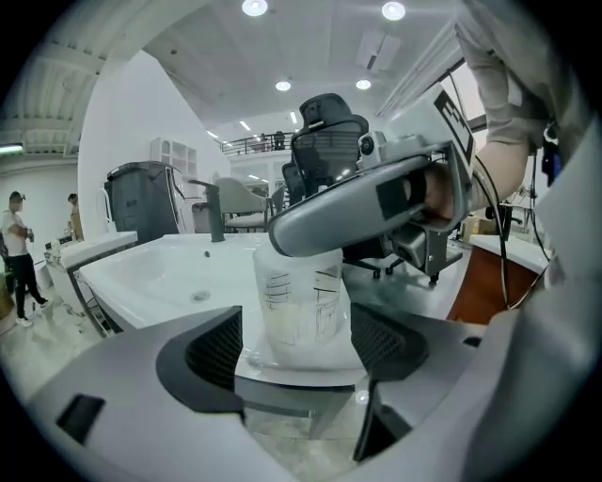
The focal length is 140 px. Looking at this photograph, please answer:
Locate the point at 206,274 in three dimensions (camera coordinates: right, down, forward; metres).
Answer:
(-0.301, 0.115, 0.400)

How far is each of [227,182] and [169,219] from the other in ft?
2.340

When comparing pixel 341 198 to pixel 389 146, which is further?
pixel 389 146

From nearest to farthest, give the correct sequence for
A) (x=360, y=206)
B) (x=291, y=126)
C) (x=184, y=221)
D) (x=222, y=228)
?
(x=360, y=206) < (x=222, y=228) < (x=184, y=221) < (x=291, y=126)

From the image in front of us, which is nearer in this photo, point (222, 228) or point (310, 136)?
point (222, 228)

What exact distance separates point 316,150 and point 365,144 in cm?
76.7

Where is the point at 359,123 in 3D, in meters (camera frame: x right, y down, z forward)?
(0.299, -0.578, 0.566)

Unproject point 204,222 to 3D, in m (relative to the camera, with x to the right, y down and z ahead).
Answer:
(-2.097, -0.352, 2.762)

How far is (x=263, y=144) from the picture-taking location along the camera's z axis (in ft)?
18.536

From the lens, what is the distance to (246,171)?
5.978m

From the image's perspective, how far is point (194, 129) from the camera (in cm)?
231.7

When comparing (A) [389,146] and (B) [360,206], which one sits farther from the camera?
(A) [389,146]

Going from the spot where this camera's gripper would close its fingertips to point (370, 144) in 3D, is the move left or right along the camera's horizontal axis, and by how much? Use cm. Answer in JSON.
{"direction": "right", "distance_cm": 6.7}

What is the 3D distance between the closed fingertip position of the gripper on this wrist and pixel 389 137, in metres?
0.184

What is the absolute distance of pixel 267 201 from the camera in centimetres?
118.2

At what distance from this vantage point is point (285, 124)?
543.5cm

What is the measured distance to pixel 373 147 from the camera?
0.124m

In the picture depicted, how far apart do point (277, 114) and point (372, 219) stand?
7.536 metres

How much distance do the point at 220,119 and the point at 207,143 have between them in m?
3.755

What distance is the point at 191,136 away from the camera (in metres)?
2.270

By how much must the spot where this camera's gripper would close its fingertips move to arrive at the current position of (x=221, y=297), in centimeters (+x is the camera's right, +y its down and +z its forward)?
(-22.8, 11.0, 24.1)

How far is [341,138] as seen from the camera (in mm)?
654

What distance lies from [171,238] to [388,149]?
0.723 metres

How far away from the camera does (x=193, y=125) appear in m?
2.259

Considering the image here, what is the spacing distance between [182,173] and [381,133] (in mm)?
3354

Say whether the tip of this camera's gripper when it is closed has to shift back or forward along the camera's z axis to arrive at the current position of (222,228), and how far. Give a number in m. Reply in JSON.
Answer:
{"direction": "forward", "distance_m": 0.330}

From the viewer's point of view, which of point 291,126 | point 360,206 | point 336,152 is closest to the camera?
point 360,206
